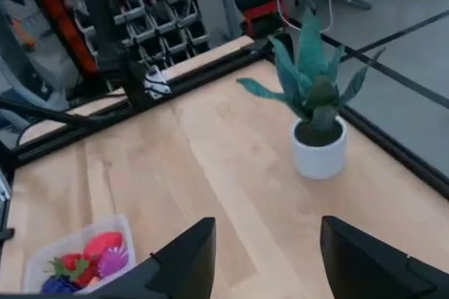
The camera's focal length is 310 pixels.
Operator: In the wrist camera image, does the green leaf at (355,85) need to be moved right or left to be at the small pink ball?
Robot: left
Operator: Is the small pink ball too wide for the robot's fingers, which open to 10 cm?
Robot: no
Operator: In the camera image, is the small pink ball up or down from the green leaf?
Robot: down
